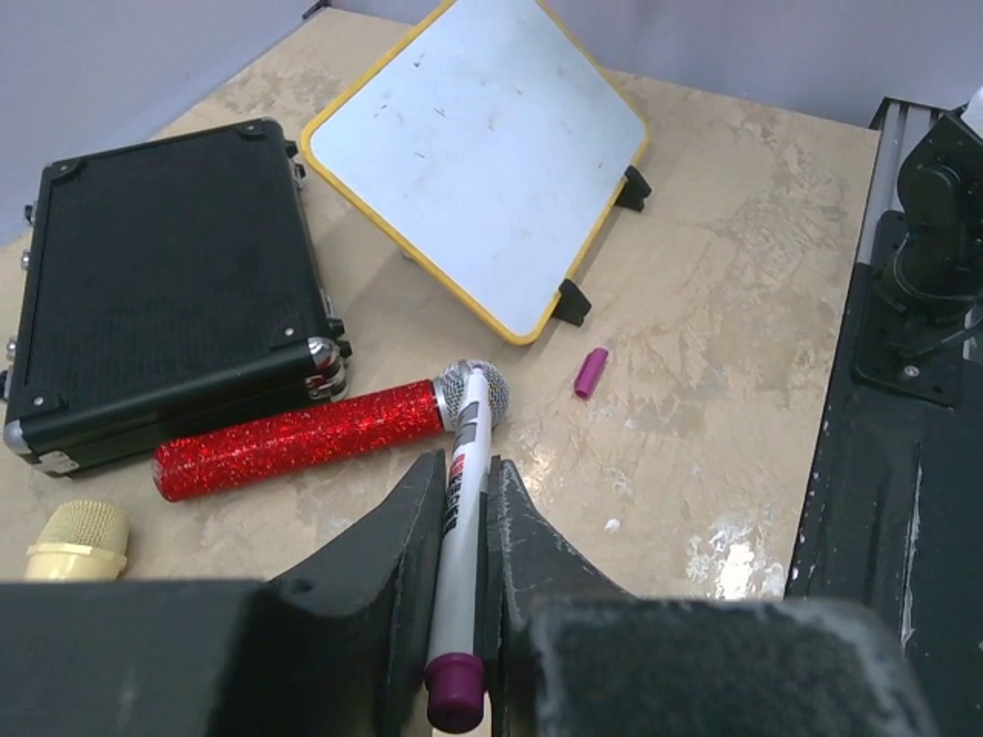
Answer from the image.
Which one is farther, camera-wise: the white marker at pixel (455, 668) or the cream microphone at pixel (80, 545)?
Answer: Looks like the cream microphone.
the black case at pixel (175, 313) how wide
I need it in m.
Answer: Approximately 0.204 metres.
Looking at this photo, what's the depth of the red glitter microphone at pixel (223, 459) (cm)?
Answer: Roughly 37.5 centimetres.
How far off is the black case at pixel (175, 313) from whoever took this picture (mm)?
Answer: 412 millimetres or so.
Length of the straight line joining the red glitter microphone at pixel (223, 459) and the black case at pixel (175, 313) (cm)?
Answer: About 11.4 centimetres apart.
